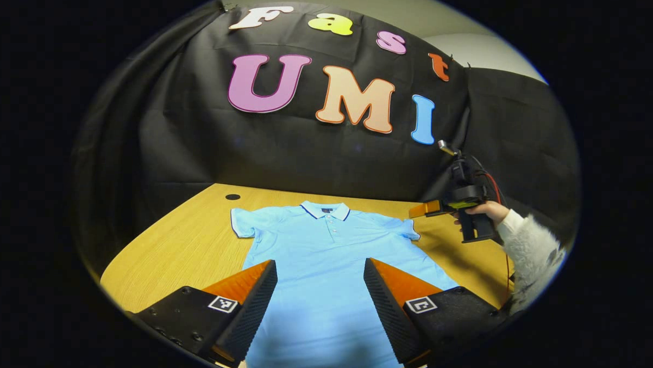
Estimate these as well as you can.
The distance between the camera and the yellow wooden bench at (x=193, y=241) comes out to 24.2 cm.
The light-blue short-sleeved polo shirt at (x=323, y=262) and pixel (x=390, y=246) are 16.8 cm apart.
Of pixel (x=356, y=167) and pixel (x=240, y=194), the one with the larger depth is pixel (x=356, y=167).
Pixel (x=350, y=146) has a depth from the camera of 65.2 cm.
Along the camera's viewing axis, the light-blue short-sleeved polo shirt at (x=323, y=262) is 27.1 cm out.
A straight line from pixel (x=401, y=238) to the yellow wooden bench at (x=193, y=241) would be 47.2 cm long.
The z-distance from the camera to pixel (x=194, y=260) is 19.6 cm.
